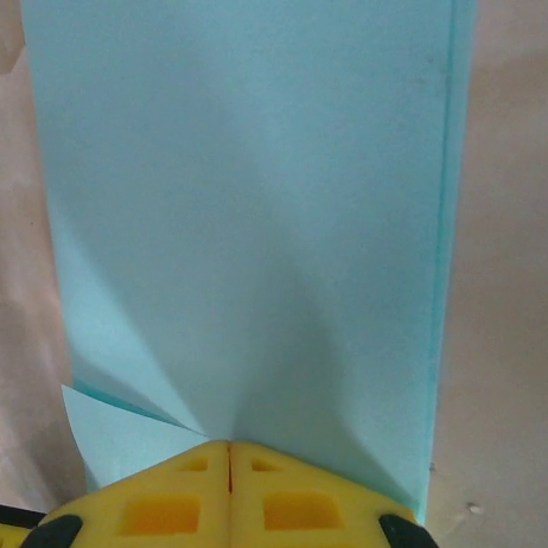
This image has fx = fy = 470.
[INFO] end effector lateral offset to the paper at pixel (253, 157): Right: 0.4 cm
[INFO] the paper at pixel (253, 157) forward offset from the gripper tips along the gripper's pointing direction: 0.8 cm
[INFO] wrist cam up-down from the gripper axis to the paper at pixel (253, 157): Up: 5.9 cm
